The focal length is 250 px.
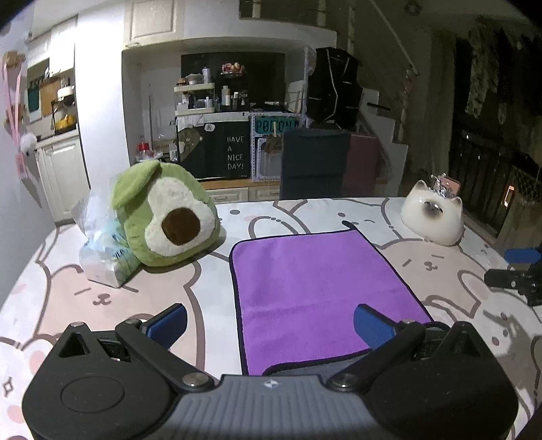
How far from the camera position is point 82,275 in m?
0.392

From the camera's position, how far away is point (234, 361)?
11.38 inches

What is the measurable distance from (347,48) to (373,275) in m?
2.137

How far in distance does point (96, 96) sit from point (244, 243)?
6.522 ft

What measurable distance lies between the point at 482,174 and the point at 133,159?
3557 mm

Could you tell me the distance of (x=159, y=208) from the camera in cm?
39.1

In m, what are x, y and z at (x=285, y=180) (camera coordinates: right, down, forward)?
(0.077, -0.344, 1.283)

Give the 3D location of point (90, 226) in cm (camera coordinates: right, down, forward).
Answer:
(-30.0, -3.5, 34.5)

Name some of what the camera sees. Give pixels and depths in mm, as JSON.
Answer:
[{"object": "rabbit-print cloth", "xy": [102, 298], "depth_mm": 352}, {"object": "plastic bag", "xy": [102, 250], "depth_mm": 345}, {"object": "purple towel", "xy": [318, 291], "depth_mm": 391}, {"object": "white cat figurine", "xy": [432, 217], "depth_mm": 512}, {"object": "green avocado plush", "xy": [166, 217], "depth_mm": 397}]

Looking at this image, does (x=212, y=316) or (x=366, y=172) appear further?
(x=366, y=172)

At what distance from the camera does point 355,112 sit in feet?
6.150

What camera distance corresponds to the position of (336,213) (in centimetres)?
62.5

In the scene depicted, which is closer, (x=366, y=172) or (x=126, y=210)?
(x=126, y=210)

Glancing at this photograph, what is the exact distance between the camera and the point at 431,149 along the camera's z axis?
8.247 ft

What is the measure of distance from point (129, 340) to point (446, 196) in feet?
2.186

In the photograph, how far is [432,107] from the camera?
227.4 centimetres

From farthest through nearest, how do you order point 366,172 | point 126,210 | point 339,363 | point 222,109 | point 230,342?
point 366,172
point 222,109
point 126,210
point 230,342
point 339,363

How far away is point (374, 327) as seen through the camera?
0.381ft
